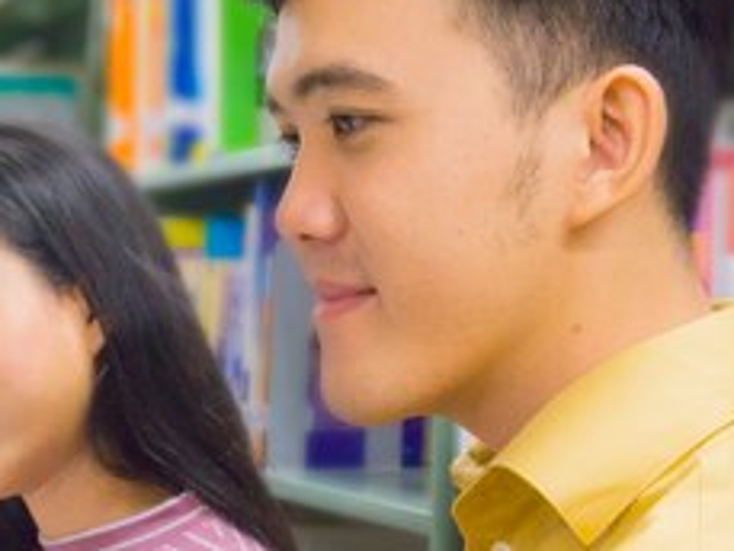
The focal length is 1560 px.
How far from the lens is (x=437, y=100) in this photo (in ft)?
2.28

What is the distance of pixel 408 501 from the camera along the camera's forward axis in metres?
0.96

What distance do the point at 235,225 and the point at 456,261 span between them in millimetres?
435

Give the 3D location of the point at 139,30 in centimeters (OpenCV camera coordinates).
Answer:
(-22, -24, 152)

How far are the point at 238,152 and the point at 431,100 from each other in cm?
73

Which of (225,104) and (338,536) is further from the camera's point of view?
(225,104)

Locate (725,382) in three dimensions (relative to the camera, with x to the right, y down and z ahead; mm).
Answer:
(156, 48, 706)

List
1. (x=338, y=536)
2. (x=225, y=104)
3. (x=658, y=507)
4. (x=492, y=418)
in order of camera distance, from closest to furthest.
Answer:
(x=658, y=507) → (x=492, y=418) → (x=338, y=536) → (x=225, y=104)

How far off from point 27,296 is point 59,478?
0.10 m

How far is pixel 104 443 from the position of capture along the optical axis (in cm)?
68

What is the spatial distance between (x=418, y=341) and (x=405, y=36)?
0.44 ft

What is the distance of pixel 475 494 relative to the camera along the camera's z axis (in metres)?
0.75

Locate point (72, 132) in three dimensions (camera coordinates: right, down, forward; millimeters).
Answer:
(-140, -68, 739)

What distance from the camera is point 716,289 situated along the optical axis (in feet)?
3.75

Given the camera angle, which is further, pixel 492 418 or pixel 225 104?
pixel 225 104

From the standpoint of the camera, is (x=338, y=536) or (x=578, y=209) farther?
(x=338, y=536)

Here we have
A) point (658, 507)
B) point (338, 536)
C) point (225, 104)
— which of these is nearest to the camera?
point (658, 507)

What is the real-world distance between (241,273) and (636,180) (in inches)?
13.7

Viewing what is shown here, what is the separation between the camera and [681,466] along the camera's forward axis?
67 centimetres

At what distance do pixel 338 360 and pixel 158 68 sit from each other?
0.85 meters

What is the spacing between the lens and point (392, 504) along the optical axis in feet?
3.15

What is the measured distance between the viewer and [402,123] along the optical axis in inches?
27.4

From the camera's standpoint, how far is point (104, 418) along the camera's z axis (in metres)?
0.68
